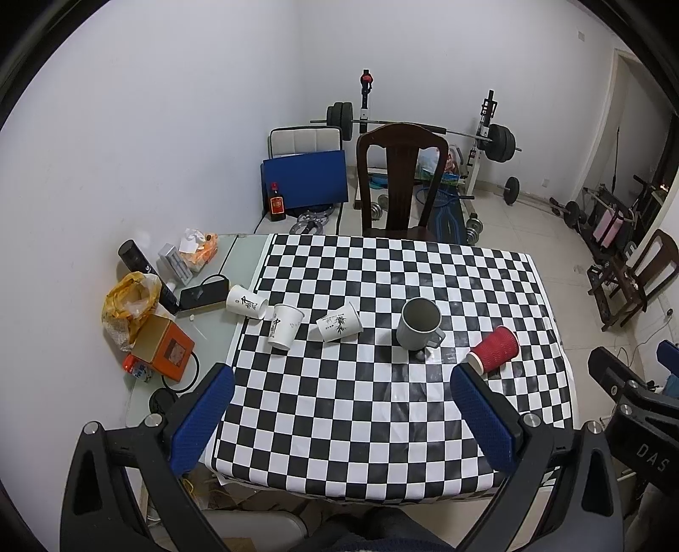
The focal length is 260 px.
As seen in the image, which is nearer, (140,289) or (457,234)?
(140,289)

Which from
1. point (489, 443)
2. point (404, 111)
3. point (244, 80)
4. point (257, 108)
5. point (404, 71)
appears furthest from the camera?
point (404, 111)

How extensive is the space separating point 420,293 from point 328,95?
6.640ft

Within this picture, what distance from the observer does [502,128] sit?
4.872 feet

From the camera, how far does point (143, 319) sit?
47.4cm

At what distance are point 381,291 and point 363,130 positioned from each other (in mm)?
1720

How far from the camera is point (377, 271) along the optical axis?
70.9cm

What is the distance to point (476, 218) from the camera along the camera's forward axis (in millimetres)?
1991

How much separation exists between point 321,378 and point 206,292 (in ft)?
1.299

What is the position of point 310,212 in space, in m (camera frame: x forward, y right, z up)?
(1.355, -0.167, 0.402)

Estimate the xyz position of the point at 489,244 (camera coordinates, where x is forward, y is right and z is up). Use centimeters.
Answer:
(180.4, 116.9, 33.7)

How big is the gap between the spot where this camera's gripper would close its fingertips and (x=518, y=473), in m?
0.100

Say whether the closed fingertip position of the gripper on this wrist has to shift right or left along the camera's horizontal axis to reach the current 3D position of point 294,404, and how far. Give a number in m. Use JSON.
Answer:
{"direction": "left", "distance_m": 0.098}

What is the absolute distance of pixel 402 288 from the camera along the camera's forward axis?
672 mm

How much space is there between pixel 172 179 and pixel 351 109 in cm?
158.8

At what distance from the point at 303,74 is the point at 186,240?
174.2 centimetres

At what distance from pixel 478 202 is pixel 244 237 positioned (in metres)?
2.230

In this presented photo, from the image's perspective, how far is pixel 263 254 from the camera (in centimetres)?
76.0

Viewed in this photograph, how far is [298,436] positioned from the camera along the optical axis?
18.01 inches

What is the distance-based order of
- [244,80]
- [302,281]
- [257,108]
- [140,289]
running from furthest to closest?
[257,108], [244,80], [302,281], [140,289]

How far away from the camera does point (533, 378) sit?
1.624ft

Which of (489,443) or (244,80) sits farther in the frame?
(244,80)

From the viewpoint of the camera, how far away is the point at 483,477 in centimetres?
37.4

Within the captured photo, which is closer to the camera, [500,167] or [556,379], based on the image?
[556,379]

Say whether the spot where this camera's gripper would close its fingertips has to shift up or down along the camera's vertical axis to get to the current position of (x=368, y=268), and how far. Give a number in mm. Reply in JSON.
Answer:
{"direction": "up", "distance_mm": 88}

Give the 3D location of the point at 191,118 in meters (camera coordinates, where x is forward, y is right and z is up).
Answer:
(0.596, -0.475, 0.534)

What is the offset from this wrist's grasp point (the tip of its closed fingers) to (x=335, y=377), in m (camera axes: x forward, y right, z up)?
(0.405, -0.013, -0.157)
